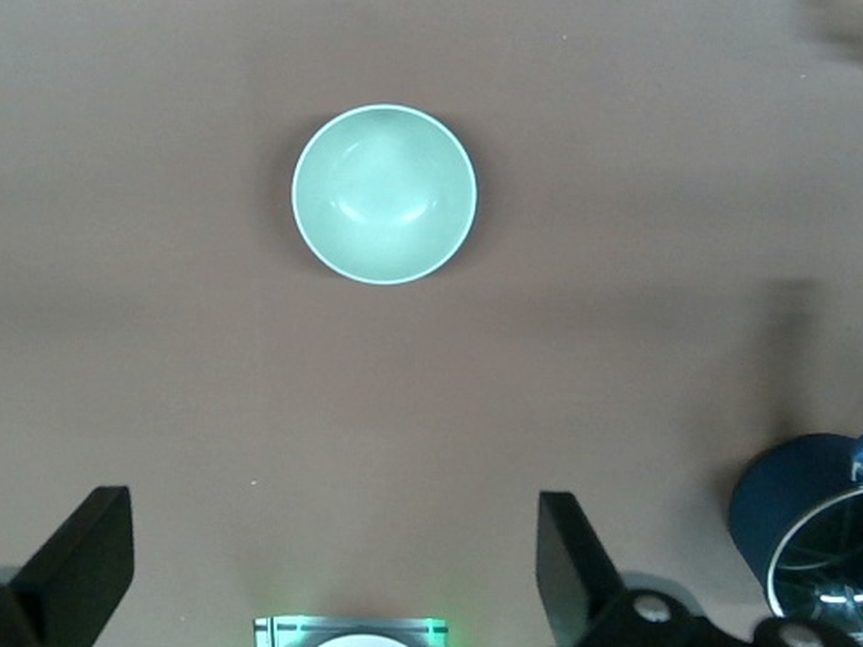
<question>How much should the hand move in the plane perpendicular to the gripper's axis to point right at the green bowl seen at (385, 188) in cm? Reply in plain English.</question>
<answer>Shift 1.3cm right and 6.7cm up.</answer>
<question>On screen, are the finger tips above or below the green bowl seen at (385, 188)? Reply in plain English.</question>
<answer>The finger tips appear below the green bowl seen at (385, 188) in the shot.</answer>
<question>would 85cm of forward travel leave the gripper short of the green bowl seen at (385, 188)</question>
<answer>no</answer>
